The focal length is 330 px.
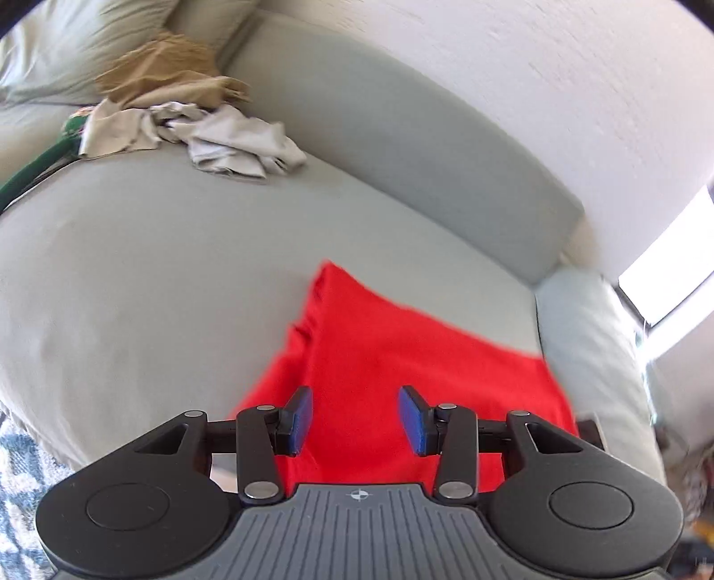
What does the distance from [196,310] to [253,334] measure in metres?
0.05

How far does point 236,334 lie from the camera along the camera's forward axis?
0.850ft

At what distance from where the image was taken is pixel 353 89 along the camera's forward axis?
0.56 meters

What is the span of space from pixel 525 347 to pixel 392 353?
33.1 cm

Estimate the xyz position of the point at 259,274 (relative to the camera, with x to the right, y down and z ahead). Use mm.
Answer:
(-102, -40, 322)

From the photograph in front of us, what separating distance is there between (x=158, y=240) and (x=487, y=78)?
0.75 meters

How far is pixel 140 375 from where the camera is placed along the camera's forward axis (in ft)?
0.62

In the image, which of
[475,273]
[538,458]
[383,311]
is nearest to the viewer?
[538,458]

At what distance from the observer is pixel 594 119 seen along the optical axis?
0.56 meters

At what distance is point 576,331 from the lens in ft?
1.87

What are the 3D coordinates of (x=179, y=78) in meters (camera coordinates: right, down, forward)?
(-0.321, -0.417, 0.409)

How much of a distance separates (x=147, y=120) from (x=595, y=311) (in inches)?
37.18

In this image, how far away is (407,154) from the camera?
0.60m

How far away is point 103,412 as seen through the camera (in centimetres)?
16.4

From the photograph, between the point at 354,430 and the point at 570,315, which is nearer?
the point at 354,430

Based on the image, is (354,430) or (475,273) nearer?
(354,430)

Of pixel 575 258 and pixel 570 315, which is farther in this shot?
pixel 575 258

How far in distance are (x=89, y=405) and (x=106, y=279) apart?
109 mm

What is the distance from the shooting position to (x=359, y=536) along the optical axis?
0.157 ft

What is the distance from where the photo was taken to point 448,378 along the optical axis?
333 millimetres

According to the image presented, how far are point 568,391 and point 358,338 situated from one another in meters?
0.42

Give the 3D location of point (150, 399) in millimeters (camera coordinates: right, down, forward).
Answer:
(-141, 58, 185)

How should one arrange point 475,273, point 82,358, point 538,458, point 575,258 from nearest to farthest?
point 538,458 < point 82,358 < point 475,273 < point 575,258
